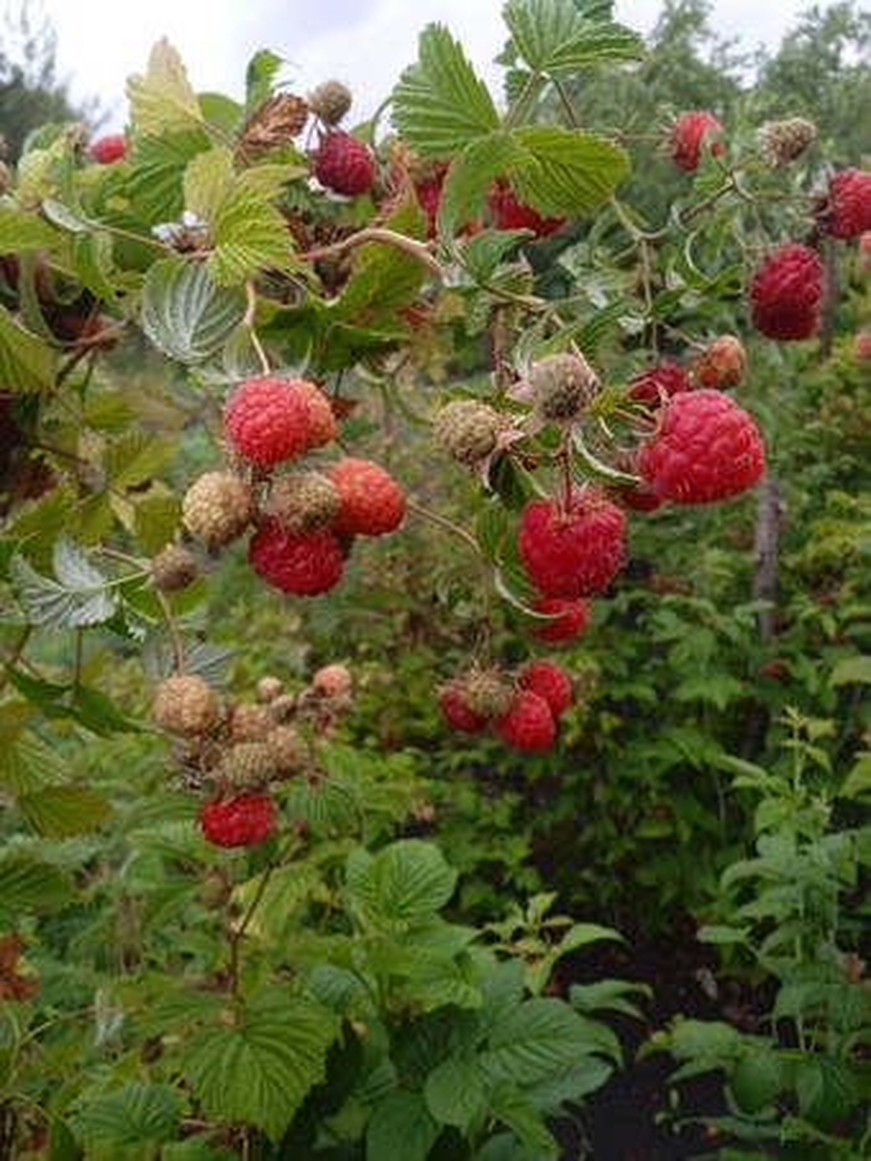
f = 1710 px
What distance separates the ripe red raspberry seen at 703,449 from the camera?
29.6 cm
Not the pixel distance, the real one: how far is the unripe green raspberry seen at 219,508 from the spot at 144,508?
12.5 cm
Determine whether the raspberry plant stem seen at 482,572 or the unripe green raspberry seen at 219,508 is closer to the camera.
the unripe green raspberry
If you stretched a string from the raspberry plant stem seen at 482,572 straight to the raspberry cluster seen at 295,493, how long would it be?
6.0 cm
